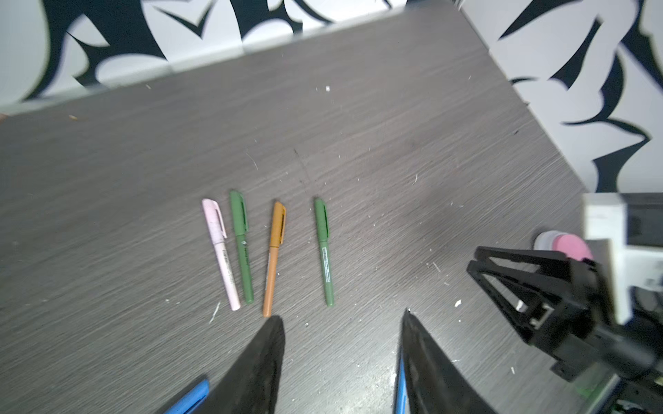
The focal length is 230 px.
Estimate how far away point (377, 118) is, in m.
0.41
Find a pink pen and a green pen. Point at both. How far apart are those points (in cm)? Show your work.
Pink pen: at (210, 207), depth: about 30.6 cm
Green pen: at (238, 206), depth: about 31.5 cm
Gap across the image: about 3.3 cm
Depth gap = 31.5 - 30.6 = 0.9 cm
Total distance = sqrt(gap across the image^2 + depth gap^2) = sqrt(3.3^2 + 0.9^2) = 3.4 cm
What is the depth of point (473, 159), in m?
0.43
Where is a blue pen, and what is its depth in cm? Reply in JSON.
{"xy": [194, 397], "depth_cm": 25.3}
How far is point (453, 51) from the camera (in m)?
0.50
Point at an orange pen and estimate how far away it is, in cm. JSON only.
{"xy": [279, 209], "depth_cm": 32.4}
